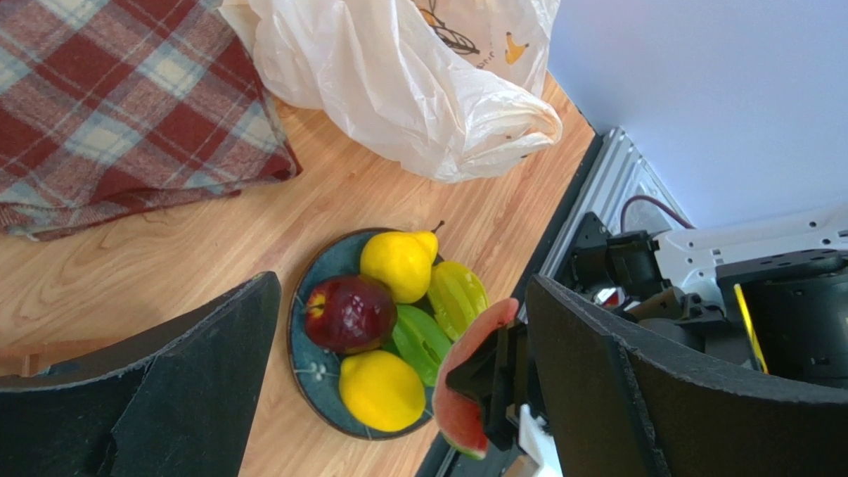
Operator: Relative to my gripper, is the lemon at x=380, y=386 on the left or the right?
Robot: left
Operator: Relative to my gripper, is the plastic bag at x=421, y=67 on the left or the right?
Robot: right
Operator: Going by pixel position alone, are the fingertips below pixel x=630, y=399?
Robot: No.
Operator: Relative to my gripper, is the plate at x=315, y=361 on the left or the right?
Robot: left
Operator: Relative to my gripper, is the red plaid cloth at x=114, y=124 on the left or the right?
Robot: left
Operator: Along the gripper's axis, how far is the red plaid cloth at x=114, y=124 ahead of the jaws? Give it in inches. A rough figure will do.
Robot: About 9 inches, forward only.
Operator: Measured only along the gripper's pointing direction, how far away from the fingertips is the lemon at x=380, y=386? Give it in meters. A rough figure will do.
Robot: The lemon at x=380, y=386 is 0.07 meters ahead.
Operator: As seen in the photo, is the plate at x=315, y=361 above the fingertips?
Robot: No.
